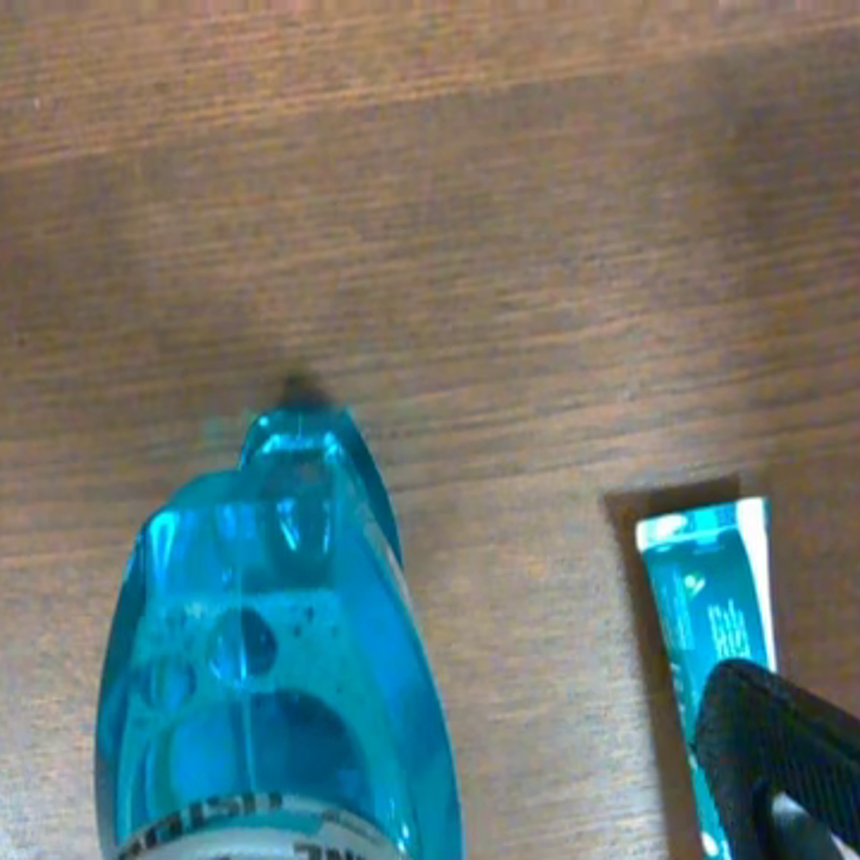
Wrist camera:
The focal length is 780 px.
Which side of the blue bottle at [275, 756], left or right in the image, would need padding to protect it from a sideways knock against the teal toothpaste tube?

right

Of the blue bottle at [275, 756] or the teal toothpaste tube, which one would someone be wrong to call the one on the right in this photo?

the blue bottle

If the camera fired its flash, would the teal toothpaste tube catch less of that light than the blue bottle at [275, 756]?

yes

